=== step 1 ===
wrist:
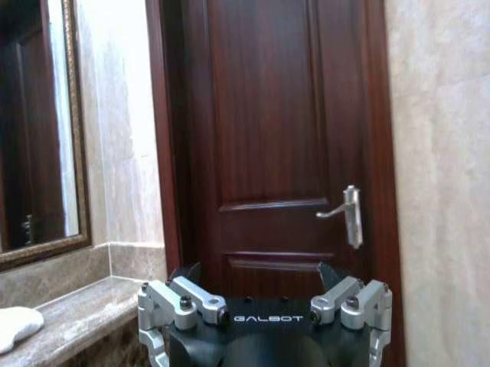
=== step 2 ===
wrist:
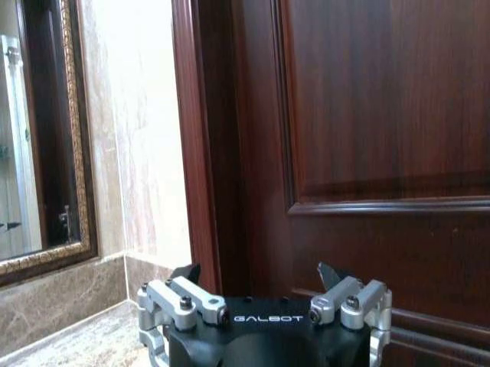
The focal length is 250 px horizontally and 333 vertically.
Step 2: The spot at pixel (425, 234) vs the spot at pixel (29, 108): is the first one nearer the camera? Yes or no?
yes
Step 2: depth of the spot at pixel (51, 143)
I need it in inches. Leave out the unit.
61.8
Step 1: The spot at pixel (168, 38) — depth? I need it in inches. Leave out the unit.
40.2
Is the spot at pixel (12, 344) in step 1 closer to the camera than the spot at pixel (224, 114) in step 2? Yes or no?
no
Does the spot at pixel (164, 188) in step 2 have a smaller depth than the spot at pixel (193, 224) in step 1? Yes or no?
yes
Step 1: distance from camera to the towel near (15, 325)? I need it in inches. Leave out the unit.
29.1
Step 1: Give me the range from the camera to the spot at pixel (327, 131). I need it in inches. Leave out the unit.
32.8
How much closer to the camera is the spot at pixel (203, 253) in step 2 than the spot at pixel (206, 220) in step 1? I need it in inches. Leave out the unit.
20.2
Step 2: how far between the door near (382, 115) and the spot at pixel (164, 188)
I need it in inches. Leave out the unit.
21.1
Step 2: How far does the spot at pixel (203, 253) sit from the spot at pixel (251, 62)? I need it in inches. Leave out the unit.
13.9
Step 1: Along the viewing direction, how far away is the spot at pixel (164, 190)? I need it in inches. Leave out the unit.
40.1
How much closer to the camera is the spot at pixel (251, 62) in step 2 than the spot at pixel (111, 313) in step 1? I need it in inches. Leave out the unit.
11.0
